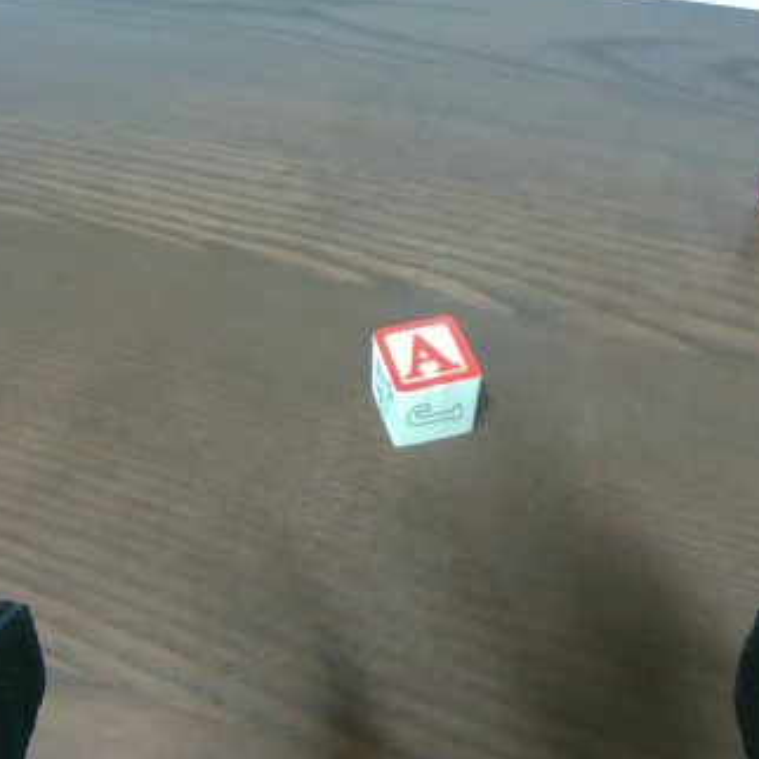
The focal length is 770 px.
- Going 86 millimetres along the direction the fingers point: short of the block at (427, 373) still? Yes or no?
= Yes.
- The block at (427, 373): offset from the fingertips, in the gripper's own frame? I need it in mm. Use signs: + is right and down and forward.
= [15, 38, 156]
